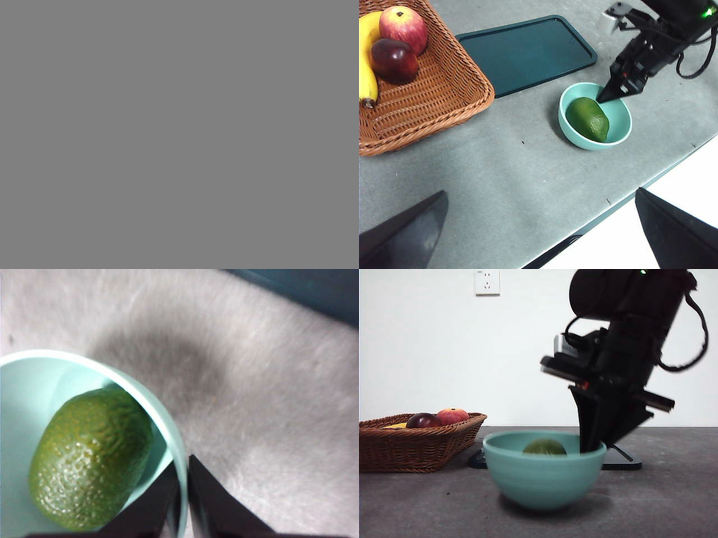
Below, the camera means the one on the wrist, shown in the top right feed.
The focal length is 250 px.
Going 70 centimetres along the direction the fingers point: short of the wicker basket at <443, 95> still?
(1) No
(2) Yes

(1) No

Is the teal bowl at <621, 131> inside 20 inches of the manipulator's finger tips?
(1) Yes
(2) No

(1) Yes

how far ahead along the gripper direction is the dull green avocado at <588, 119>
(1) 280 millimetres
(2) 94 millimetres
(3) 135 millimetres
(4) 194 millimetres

(1) 280 millimetres

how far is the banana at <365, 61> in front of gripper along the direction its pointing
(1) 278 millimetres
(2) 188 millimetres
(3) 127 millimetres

(1) 278 millimetres

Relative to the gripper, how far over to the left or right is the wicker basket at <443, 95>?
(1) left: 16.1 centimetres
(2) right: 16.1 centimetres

(1) left: 16.1 centimetres

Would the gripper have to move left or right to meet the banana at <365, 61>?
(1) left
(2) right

(1) left

